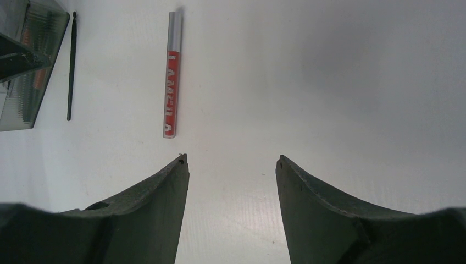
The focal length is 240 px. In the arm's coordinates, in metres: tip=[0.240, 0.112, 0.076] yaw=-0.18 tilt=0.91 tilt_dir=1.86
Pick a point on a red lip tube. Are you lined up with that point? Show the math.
Red lip tube: at (173, 47)
Where the gripper would land, going straight down: (273, 143)
Offset right in the image ≈ -0.110 m
Offset up in the image ≈ 0.095 m
Image right, in the arm's axes = (cos(yaw), sin(yaw)) = (cos(-0.18), sin(-0.18)) = (0.984, -0.179)
Image up, in the arm's axes = (-sin(yaw), cos(yaw)) = (0.179, 0.984)
Move = offset right · image right + offset up · image up = -0.110 · (0.984, -0.179) + 0.095 · (0.179, 0.984) = (-0.091, 0.113) m
Target = tip + move = (0.240, 0.112) + (-0.091, 0.113) = (0.149, 0.225) m
Length of the move = √((-0.091)² + 0.113²) = 0.145 m
Lined up (within 0.02 m)? 0.145 ≥ 0.02, so no
